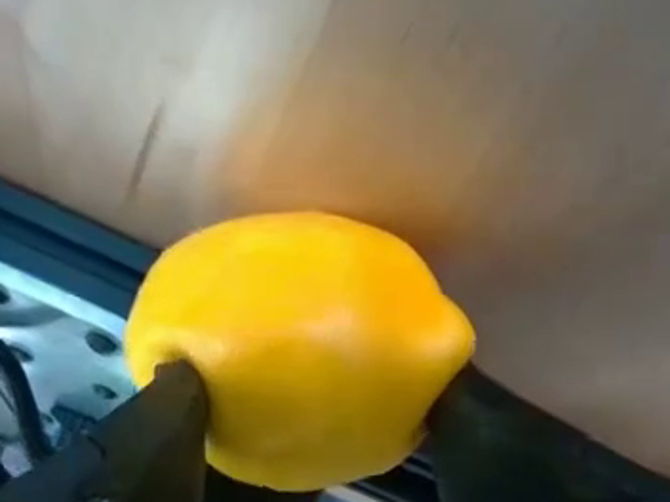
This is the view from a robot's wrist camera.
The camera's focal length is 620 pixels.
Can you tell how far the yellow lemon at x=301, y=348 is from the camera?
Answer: 3.8 inches.
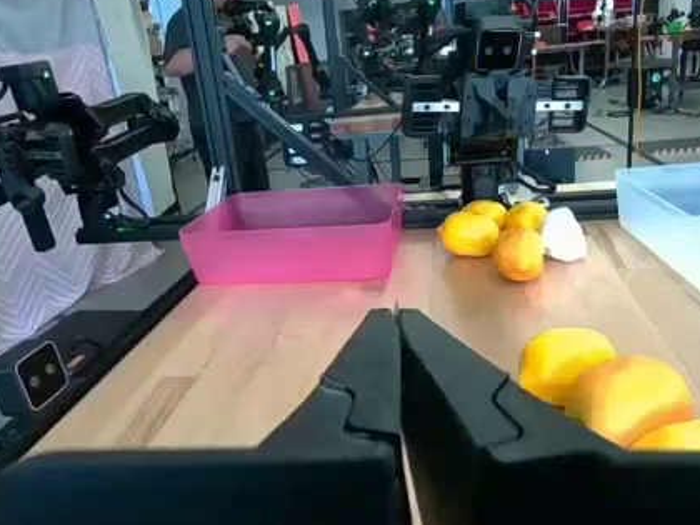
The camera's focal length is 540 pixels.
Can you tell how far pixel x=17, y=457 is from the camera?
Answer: 14.3 inches.
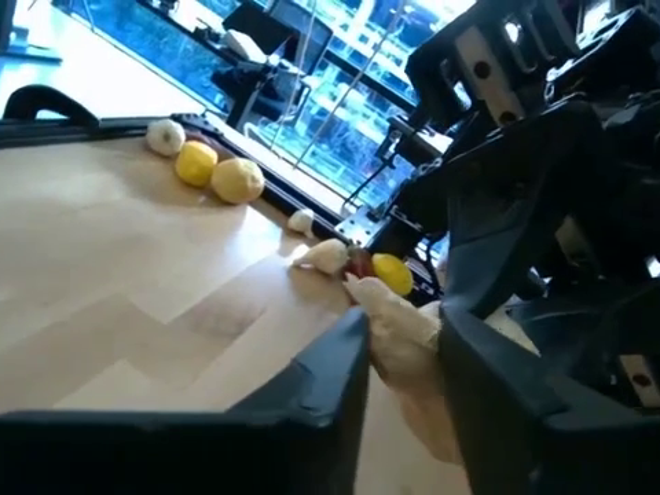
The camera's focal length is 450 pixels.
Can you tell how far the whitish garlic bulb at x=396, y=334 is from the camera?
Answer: 4.1 inches.
